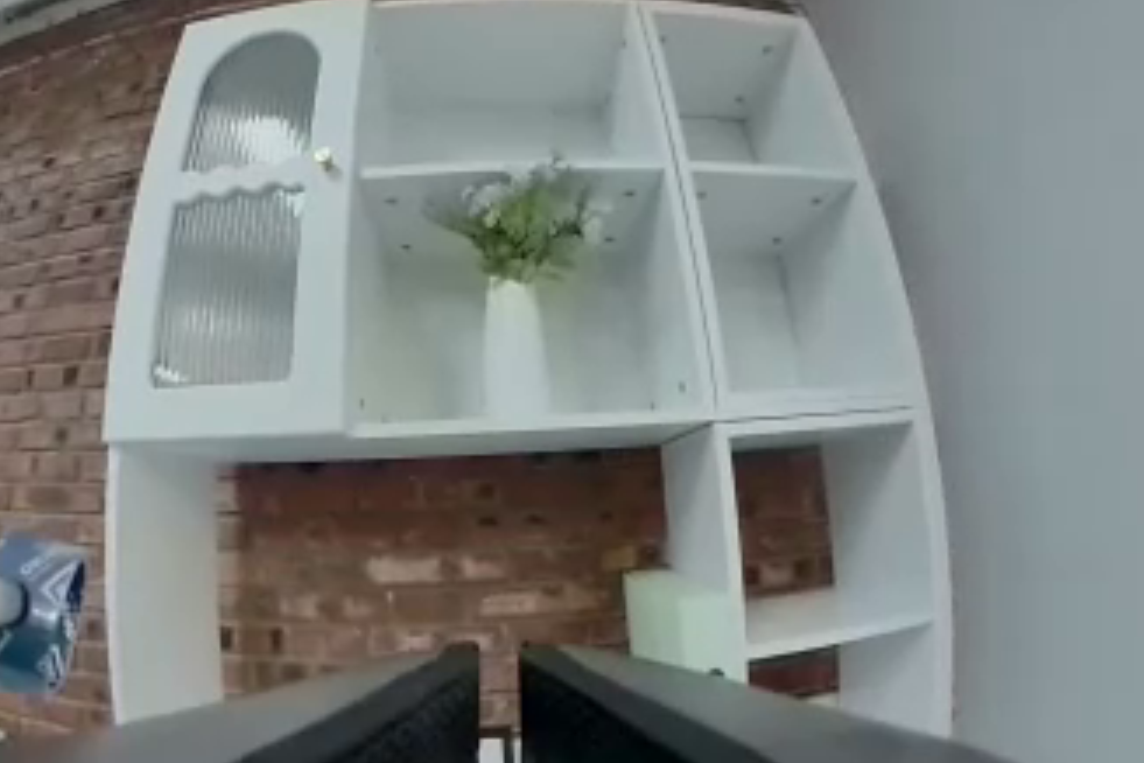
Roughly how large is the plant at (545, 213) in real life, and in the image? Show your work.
True size: about 16.0 cm
Edge pixels: (476, 256), (587, 188)
Size in pixels = sqrt((587 - 476)^2 + (256 - 188)^2) = 130 px
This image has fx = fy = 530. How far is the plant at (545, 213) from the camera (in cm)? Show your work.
Distance from the camera = focal length * true size / size in pixels = 530 * 16.0 / 130 = 65.2 cm
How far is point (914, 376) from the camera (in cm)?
59.0
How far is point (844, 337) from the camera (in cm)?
71.4
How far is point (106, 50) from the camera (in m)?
1.116
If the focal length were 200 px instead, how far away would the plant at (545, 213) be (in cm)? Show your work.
Distance from the camera = focal length * true size / size in pixels = 200 * 16.0 / 130 = 24.6 cm
